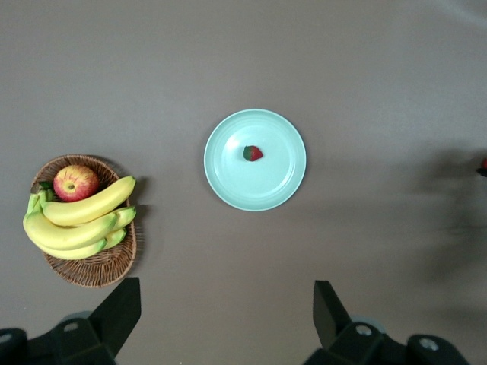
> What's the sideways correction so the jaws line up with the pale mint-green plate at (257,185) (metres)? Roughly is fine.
right 0.03 metres
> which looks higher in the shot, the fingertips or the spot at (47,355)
the fingertips
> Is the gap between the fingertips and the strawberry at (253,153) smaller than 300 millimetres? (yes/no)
no
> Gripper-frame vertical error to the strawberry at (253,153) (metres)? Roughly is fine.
up 0.09 metres
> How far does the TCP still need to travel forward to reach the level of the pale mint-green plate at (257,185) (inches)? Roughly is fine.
17 inches
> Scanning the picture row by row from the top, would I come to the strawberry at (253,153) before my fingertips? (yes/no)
yes
